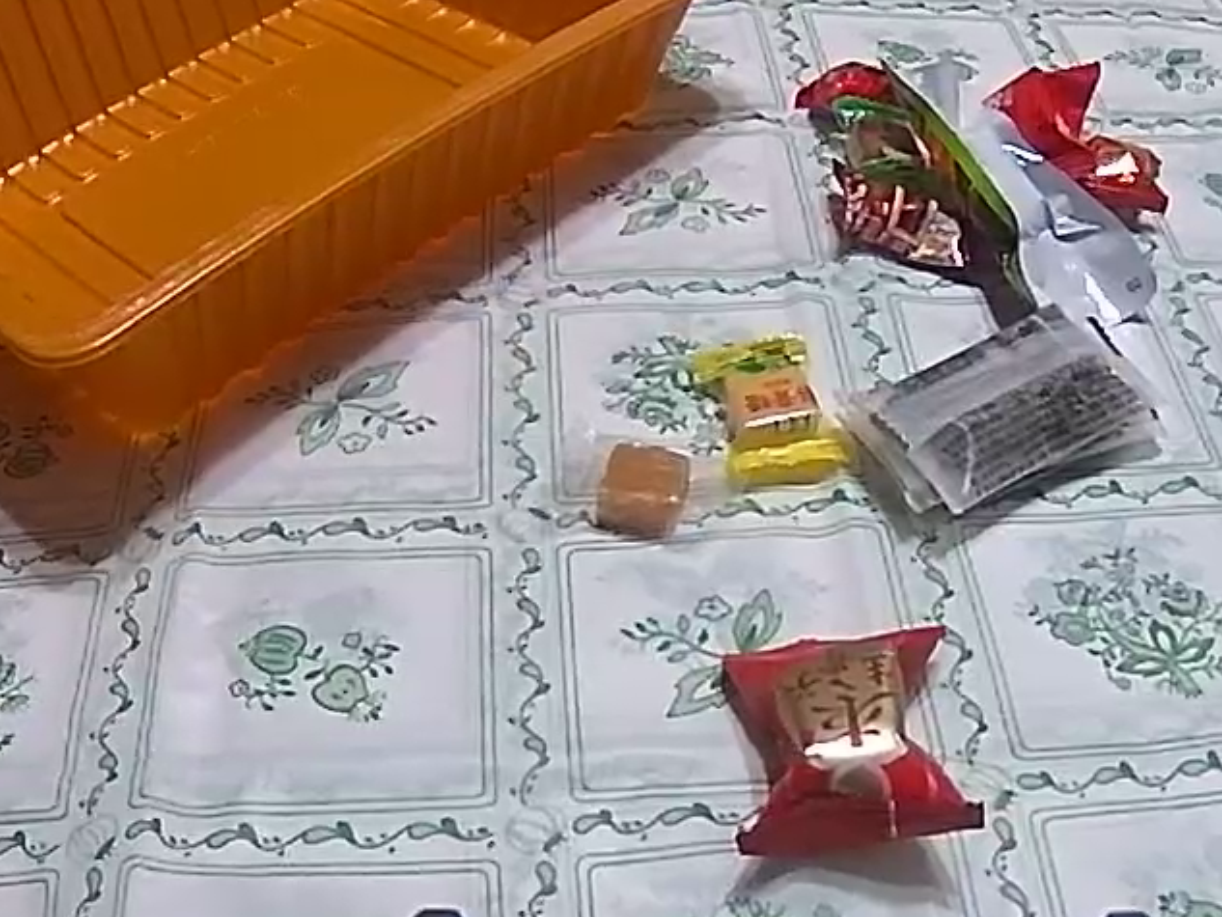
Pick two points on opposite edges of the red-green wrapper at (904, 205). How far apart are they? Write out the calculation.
Physical size ≈ 4.8 cm
Opposite edges: (847, 246), (973, 157)
Apparent size = √((973 − 847)² + (246 − 157)²) = 154 px
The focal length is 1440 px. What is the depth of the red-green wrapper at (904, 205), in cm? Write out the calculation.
Depth = focal length × physical size / apparent size = 1440 × 4.8 / 154 = 44.9 cm
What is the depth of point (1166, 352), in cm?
42.2
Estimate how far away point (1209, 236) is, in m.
0.46
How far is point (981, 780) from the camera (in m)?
0.32
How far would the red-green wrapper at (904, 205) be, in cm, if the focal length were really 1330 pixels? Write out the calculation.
Depth = focal length × physical size / apparent size = 1330 × 4.8 / 154 = 41.5 cm
